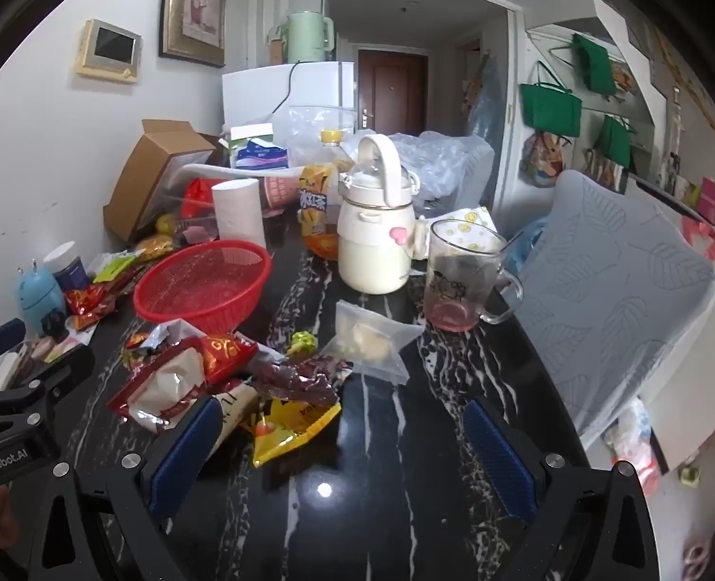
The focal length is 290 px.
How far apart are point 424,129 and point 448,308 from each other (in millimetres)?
3774

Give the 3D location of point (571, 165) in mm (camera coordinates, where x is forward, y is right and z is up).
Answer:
(1592, 1587, 960)

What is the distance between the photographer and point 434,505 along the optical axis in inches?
6.42

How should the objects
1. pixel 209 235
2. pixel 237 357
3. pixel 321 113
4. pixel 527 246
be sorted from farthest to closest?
pixel 527 246 → pixel 321 113 → pixel 209 235 → pixel 237 357

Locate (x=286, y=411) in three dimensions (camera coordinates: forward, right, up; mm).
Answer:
(195, -51, -87)

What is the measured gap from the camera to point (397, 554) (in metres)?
0.133

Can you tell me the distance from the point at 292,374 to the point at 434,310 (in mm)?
189

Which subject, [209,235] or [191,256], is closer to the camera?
[191,256]

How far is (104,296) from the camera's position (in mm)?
335

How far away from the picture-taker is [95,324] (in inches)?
11.81

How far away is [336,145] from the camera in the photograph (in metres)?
0.385

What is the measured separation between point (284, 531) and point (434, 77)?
396.2 centimetres

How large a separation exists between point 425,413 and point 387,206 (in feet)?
0.701

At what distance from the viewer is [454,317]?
308 millimetres

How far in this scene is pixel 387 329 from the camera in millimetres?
277

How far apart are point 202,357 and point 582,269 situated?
615mm

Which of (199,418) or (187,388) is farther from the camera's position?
(187,388)

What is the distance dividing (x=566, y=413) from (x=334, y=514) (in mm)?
242

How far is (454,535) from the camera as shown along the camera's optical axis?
142 millimetres

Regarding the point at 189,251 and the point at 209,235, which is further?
the point at 209,235

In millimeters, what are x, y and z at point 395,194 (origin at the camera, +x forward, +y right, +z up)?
(298, 41, 102)

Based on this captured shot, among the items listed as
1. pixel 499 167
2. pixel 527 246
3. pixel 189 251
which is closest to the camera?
pixel 189 251

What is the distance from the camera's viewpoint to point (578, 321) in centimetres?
42.6
